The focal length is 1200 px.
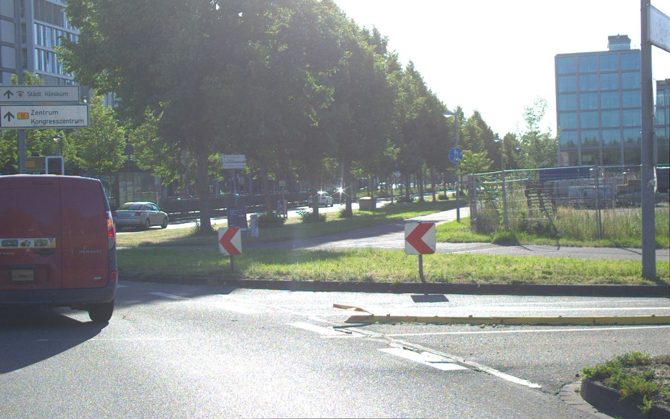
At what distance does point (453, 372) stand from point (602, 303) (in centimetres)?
668

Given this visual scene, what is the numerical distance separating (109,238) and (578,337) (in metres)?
5.27

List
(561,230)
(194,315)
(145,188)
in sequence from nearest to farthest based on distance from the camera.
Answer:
(194,315) → (561,230) → (145,188)

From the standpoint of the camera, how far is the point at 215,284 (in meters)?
20.9

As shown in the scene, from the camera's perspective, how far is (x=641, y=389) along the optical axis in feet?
26.1

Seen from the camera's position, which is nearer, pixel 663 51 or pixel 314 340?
pixel 314 340

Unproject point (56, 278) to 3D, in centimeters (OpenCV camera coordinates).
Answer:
(-308, 81, 1333)

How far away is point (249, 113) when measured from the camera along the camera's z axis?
41657mm

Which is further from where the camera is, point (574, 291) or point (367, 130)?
point (367, 130)

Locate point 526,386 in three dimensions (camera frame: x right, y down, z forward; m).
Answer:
(1.52, 1.41, 9.38)

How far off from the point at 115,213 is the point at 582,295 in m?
7.27

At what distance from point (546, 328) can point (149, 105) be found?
30561mm

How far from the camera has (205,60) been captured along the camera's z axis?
135 ft

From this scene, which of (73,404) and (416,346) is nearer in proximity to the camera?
(73,404)

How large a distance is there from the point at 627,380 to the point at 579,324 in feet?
15.3

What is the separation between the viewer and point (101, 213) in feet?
44.2

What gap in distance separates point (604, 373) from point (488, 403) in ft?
2.95

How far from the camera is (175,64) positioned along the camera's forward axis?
40.9m

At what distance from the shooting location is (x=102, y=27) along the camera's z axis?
45.4 metres

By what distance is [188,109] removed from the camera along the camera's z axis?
42033mm

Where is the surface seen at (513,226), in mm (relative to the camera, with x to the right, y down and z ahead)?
(5004, 586, 33115)

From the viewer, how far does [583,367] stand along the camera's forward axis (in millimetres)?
10201

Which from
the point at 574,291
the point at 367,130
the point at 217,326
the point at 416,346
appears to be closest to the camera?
the point at 416,346
